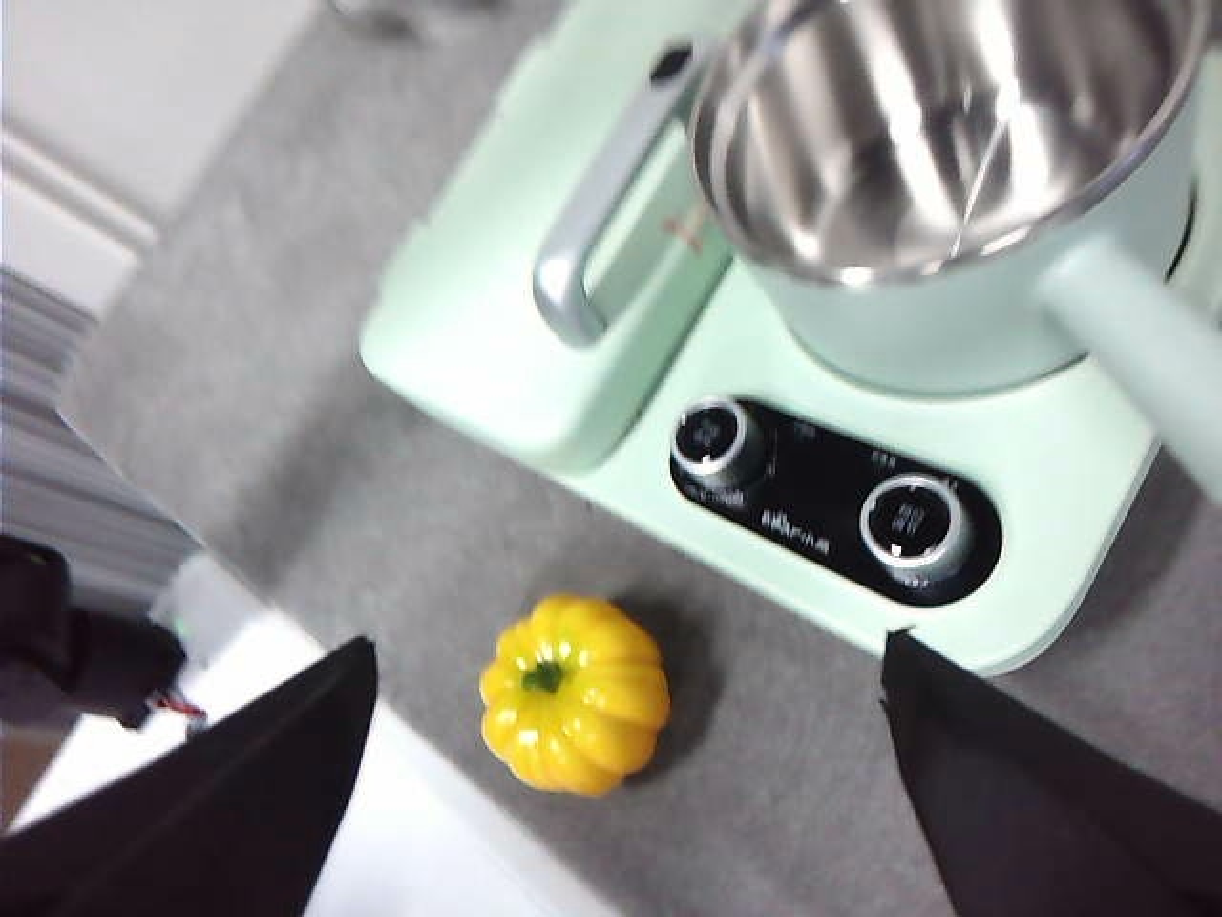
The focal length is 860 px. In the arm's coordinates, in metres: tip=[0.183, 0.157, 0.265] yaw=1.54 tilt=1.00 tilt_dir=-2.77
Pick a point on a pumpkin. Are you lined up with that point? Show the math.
Pumpkin: pixel (575, 694)
Going straight down, the gripper lands at: (981, 836)
Offset right in the picture ≈ -0.136 m
Offset up in the picture ≈ 0.053 m
Picture right, in the arm's axes = (cos(yaw), sin(yaw)) = (cos(1.54), sin(1.54)) = (0.031, 1.000)
Picture up, in the arm's axes = (-sin(yaw), cos(yaw)) = (-1.000, 0.031)
Move = offset right × picture right + offset up × picture up = -0.136 × (0.031, 1.000) + 0.053 × (-1.000, 0.031) = (-0.057, -0.134) m
Target = tip + move = (0.183, 0.157) + (-0.057, -0.134) = (0.126, 0.023) m
Distance to move = √((-0.057)² + (-0.134)²) = 0.146 m
Lined up (within 0.02 m)? 0.146 ≥ 0.02, so no
